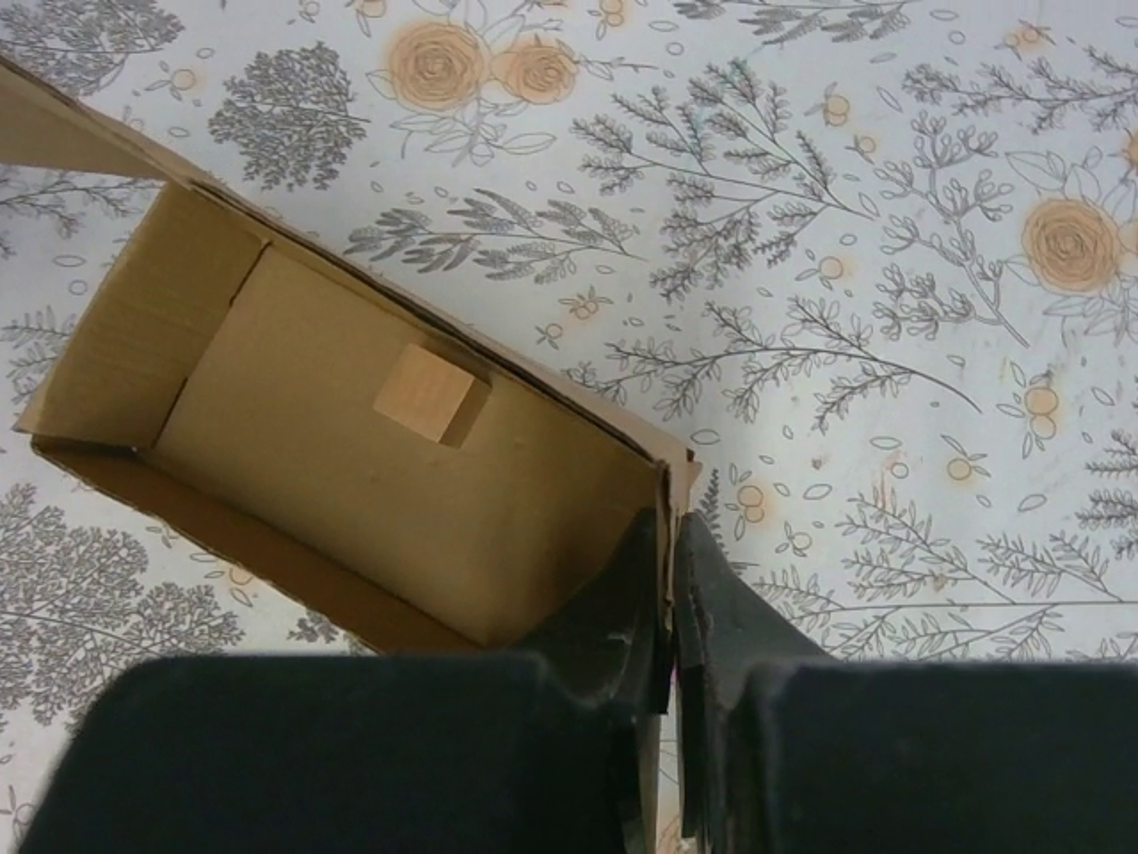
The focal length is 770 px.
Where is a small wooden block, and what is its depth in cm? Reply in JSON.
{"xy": [429, 399], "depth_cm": 24.7}
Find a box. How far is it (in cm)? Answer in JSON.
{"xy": [271, 401], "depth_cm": 26.4}
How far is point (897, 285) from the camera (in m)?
0.296
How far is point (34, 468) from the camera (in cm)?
27.1
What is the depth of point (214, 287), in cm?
25.8
